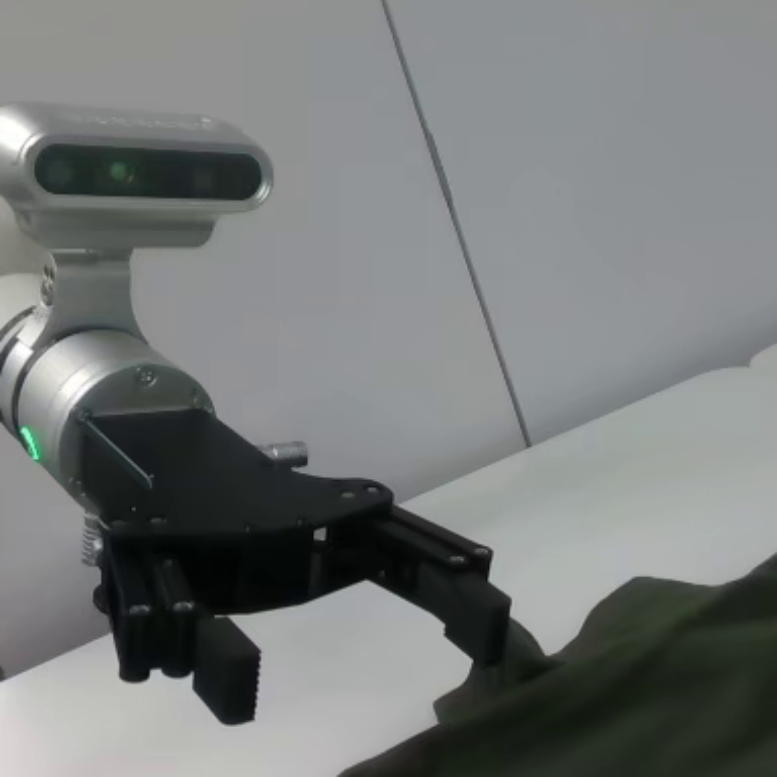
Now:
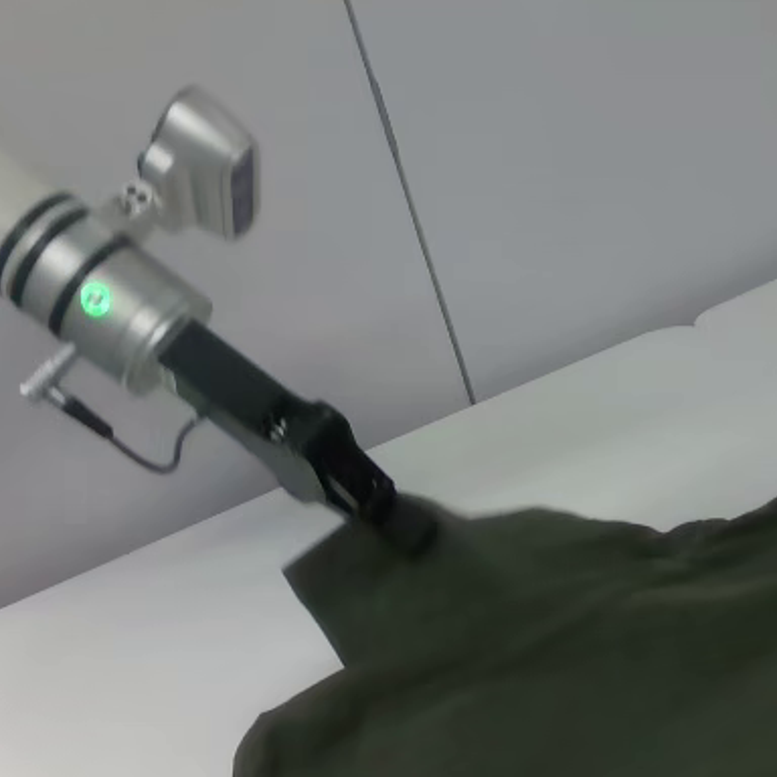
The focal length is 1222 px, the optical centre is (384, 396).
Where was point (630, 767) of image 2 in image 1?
out of view
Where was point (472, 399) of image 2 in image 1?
[527, 439]
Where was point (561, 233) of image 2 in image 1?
[612, 274]
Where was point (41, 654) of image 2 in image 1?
[109, 697]
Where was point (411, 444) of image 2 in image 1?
[465, 488]
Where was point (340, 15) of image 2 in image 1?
[392, 67]
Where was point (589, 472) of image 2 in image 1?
[647, 511]
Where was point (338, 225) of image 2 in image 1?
[392, 271]
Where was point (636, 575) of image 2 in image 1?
[698, 614]
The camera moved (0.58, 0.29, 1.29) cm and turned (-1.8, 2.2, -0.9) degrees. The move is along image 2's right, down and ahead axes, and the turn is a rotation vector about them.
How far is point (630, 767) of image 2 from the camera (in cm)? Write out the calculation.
Same point in image 1: out of view, so can't triangulate
Depth by eye ≈ 43.8 cm
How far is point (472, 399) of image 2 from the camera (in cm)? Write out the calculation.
Same point in image 1: (527, 439)
Lens distortion: small
With the camera's turn undone = (527, 439) rotated by (1.8, -2.2, 0.9) degrees = (479, 402)
Parallax in x = 479 - 472 = 7 px, too small to triangulate
Depth by eye ≈ 90.2 cm
